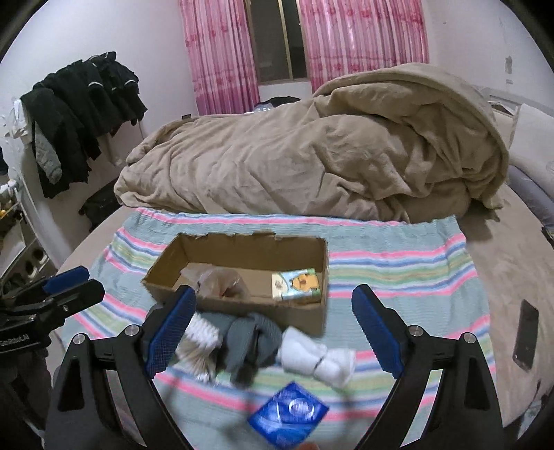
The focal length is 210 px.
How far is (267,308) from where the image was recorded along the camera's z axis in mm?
218

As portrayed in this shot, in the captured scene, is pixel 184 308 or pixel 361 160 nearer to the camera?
pixel 184 308

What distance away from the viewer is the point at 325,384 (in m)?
0.19

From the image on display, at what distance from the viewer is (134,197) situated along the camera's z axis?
68.2 centimetres

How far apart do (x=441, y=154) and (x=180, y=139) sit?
77.4cm

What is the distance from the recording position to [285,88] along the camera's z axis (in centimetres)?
230.3

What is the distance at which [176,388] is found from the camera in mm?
188

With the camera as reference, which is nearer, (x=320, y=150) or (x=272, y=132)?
(x=320, y=150)

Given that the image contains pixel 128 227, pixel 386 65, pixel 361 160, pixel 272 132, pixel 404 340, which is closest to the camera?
pixel 404 340

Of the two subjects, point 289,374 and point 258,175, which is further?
point 258,175

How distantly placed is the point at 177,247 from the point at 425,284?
43.2cm

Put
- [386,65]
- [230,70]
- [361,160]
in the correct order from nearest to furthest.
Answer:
[361,160], [386,65], [230,70]

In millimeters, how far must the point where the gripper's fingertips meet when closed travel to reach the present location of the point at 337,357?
136

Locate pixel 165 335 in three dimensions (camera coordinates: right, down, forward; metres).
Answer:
(-0.046, 0.046, 0.073)

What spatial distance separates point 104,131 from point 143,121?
81.3cm

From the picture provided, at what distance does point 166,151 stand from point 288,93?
7.590 feet

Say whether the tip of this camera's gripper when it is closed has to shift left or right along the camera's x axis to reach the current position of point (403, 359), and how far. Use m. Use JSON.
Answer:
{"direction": "right", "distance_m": 0.046}

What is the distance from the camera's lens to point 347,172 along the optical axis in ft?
1.31

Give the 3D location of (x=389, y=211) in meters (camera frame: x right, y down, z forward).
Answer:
(0.248, -0.033, 0.409)

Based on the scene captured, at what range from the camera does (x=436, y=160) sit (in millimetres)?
315

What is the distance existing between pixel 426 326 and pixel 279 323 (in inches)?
8.19

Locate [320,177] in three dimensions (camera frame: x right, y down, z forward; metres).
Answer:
(0.090, -0.098, 0.403)

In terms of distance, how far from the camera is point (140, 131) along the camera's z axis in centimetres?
158.4

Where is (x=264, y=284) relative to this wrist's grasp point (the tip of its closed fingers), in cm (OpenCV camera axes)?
(-1.5, 5.3, 19.9)

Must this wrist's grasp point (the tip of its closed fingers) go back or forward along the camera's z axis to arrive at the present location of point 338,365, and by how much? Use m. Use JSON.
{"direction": "forward", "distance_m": 0.054}

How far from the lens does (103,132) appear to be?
106.7 centimetres

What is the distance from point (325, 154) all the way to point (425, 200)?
0.25 meters
